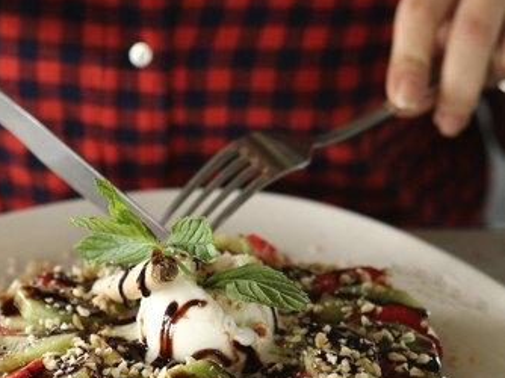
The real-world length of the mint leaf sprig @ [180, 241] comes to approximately 90mm.
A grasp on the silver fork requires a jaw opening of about 24mm.
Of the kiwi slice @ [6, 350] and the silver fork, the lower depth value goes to the kiwi slice.
